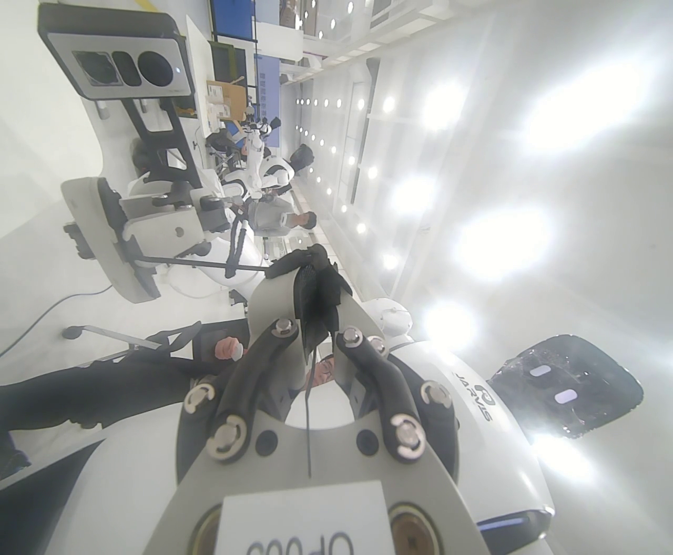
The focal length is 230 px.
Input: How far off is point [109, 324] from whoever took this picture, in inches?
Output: 56.2
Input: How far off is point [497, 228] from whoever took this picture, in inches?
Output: 125.8
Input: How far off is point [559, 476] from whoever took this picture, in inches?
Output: 92.7
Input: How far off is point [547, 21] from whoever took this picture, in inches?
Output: 101.2
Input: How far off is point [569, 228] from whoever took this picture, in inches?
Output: 98.6
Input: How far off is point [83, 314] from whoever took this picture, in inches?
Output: 49.1
